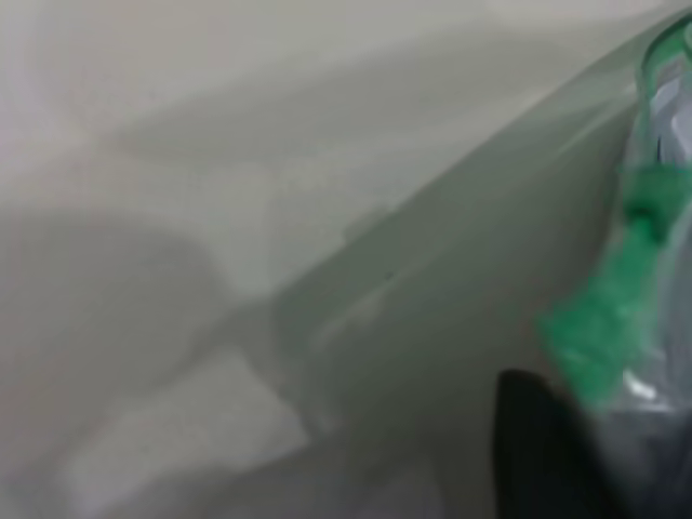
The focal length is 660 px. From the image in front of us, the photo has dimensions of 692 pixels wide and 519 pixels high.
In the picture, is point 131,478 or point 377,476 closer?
point 131,478

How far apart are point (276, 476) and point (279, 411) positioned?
0.038ft

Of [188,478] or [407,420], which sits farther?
[407,420]

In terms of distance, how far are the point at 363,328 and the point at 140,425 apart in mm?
49

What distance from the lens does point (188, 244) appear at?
117 millimetres

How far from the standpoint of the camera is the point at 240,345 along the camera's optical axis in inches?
4.77

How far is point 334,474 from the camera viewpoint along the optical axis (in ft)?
0.431

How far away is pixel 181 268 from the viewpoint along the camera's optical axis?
0.116 metres

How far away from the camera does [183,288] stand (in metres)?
0.115

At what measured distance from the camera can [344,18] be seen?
14.1 centimetres

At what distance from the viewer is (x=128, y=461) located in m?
0.107

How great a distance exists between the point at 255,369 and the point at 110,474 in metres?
0.030

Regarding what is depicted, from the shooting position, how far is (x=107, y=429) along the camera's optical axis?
106mm

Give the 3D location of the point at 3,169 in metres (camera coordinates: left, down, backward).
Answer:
(0.053, -0.015, -0.101)

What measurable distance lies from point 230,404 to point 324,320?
26 millimetres

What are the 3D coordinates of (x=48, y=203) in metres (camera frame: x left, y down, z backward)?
(0.047, -0.010, -0.104)

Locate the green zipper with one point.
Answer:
(604, 324)
